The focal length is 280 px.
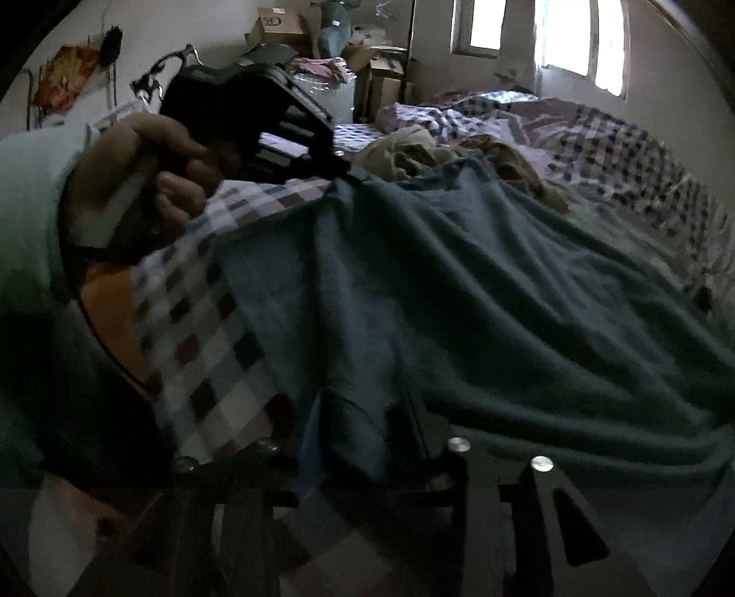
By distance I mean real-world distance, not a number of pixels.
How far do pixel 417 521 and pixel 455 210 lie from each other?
239 mm

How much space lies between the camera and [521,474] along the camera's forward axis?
0.214 ft

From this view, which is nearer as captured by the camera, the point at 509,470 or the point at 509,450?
the point at 509,470

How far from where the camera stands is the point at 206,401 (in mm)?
147

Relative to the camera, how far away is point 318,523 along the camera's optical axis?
97 mm

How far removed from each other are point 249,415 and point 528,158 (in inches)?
29.25

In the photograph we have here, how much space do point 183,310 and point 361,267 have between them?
0.150 meters

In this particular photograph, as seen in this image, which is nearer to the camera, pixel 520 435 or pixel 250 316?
pixel 520 435

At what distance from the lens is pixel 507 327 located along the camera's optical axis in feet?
0.458

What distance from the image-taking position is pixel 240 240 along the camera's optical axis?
22.0 cm

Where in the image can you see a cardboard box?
(278,23)

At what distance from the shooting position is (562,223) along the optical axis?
241mm

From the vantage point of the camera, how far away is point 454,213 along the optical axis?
0.229m

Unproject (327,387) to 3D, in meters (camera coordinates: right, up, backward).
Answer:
(-0.015, -0.030, -0.122)

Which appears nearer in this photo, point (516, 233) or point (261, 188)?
point (516, 233)

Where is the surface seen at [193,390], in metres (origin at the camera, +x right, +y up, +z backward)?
(-0.109, -0.046, -0.154)

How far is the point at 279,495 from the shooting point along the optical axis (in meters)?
0.064

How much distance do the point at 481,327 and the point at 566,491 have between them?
4.05 inches
